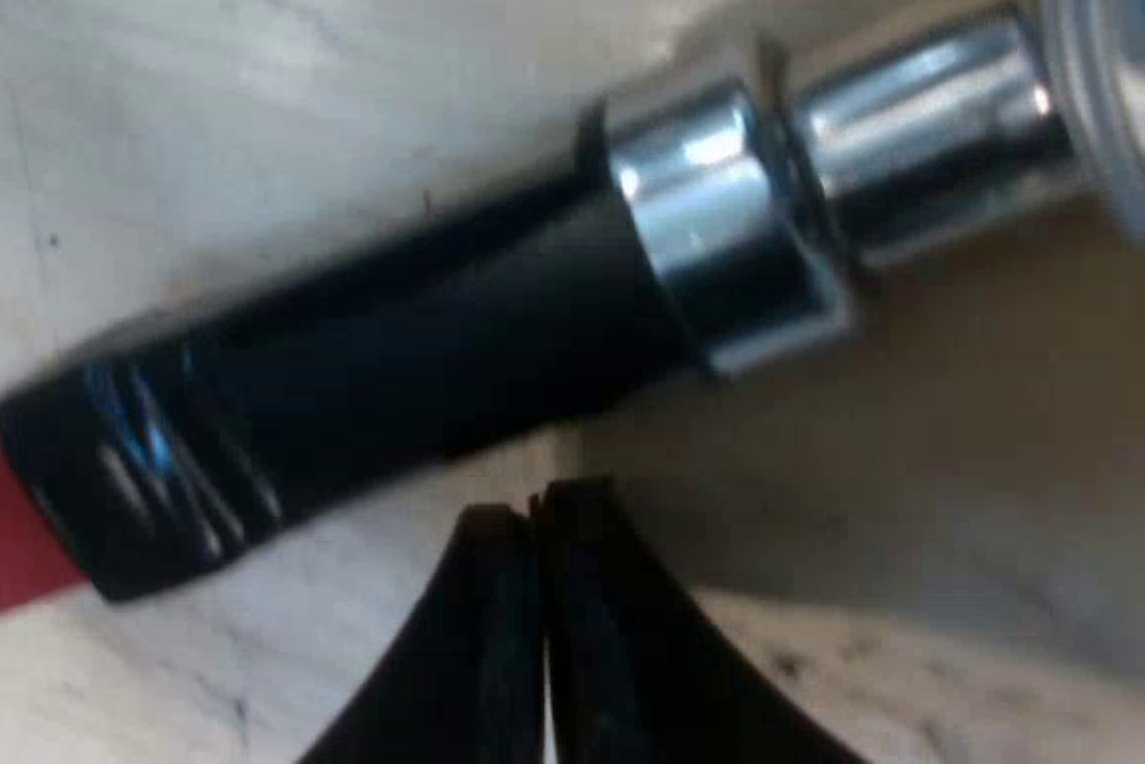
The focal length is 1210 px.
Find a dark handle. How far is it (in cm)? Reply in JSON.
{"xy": [180, 443], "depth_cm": 11.3}
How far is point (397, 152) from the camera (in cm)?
11.8
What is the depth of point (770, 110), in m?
0.090
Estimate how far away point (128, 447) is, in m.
0.114
